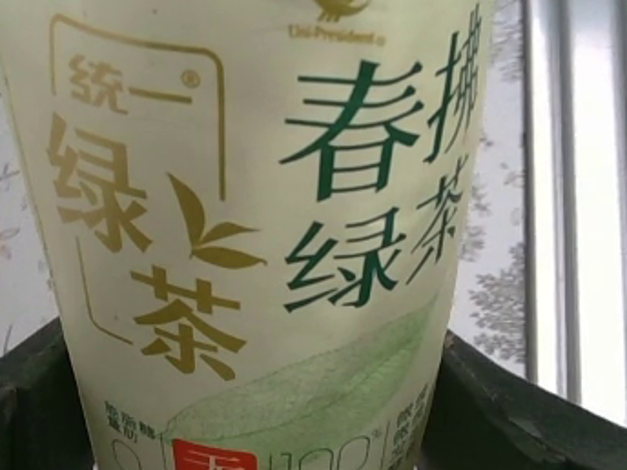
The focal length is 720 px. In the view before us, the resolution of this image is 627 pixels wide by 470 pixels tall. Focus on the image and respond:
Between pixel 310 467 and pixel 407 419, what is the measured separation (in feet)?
0.053

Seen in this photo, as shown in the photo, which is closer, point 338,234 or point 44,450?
point 338,234

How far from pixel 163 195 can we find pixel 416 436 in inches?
2.43

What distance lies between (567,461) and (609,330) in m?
0.277

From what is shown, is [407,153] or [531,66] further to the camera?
[531,66]

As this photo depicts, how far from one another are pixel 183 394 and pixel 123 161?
33mm

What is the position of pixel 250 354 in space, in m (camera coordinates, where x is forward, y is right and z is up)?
(0.083, -0.007, -0.014)

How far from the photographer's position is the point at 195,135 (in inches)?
2.60

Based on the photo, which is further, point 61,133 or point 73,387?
point 73,387

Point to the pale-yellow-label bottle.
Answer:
[237, 161]

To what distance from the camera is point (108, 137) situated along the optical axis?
6.8cm

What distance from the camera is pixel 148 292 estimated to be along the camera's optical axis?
7.9 centimetres

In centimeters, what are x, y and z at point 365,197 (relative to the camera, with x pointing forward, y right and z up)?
(7.2, 0.5, 0.4)

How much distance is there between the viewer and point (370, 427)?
0.318ft

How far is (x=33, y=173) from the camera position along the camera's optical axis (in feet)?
0.262

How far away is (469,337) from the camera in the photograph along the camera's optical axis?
0.331 m

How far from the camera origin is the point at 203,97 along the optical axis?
2.51 inches

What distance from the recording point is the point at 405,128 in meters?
0.069
